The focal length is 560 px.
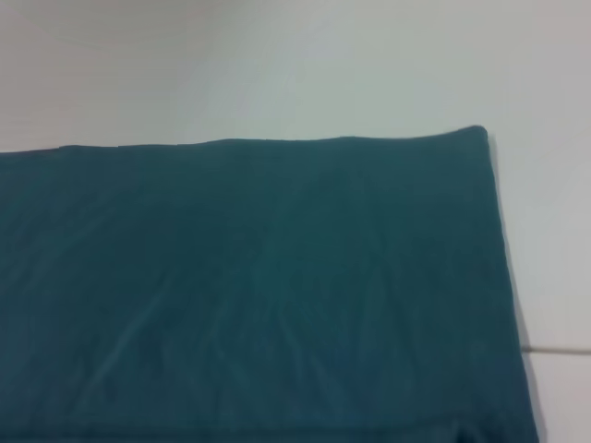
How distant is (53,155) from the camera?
0.507 metres

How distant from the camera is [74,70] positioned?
0.626 meters

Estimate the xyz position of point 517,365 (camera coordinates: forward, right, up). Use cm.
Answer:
(29.9, 11.5, -7.5)

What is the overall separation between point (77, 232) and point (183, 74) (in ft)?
0.758

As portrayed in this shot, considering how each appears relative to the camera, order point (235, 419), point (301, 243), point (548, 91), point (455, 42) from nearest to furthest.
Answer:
point (235, 419), point (301, 243), point (548, 91), point (455, 42)

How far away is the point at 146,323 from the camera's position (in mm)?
354

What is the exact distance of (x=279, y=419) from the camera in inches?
11.62

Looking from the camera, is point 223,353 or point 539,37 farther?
point 539,37

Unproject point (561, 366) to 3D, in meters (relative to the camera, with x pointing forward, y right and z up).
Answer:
(0.295, 0.136, -0.075)

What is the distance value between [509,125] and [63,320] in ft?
1.172

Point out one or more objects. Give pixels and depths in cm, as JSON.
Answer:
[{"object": "blue shirt", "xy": [259, 278], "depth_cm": 36.8}]

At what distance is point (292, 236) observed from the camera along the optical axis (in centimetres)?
39.1

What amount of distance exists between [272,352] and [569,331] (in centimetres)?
16.4

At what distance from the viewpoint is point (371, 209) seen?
1.304 ft

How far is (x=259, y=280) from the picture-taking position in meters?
0.367

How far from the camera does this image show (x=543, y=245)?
353 millimetres

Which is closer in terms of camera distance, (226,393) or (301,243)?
(226,393)

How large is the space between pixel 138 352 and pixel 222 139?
8.42 inches
